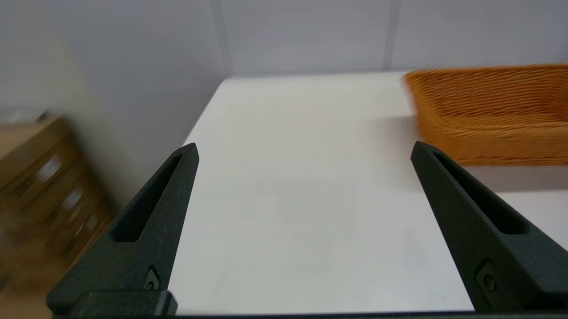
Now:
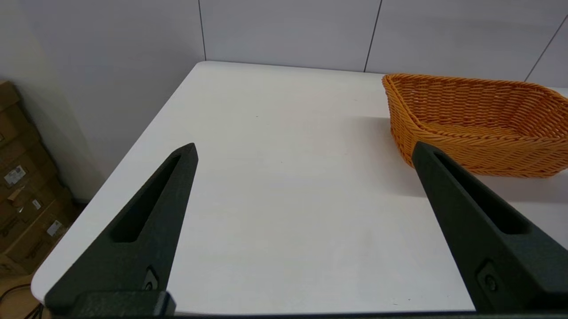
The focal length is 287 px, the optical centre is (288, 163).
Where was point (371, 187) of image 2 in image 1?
[399, 188]
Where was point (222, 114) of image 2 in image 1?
[247, 129]
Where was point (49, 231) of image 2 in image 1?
hidden
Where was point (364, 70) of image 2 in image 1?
[385, 68]
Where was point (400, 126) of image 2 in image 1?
[423, 124]
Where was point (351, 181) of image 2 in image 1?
[378, 184]
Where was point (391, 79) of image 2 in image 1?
[411, 77]
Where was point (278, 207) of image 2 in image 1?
[307, 215]
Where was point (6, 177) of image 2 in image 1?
[64, 203]
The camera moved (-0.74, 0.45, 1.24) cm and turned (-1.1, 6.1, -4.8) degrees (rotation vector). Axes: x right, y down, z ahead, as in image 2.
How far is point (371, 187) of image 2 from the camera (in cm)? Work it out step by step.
Same point in image 1: (399, 188)
Lens distortion: small
Corrected for the turn = (399, 188) rotated by (1.1, -6.1, 4.8) degrees = (363, 189)
Shift in x = 363 - 371 = -8 px, too small to triangulate
Estimated depth ≈ 40.6 cm
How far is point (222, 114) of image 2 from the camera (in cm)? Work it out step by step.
Same point in image 1: (247, 129)
Lens distortion: small
Corrected for the turn = (247, 129) rotated by (1.1, -6.1, 4.8) degrees = (218, 118)
Shift in x = 218 - 222 = -4 px, too small to triangulate
Estimated depth ≈ 51.9 cm
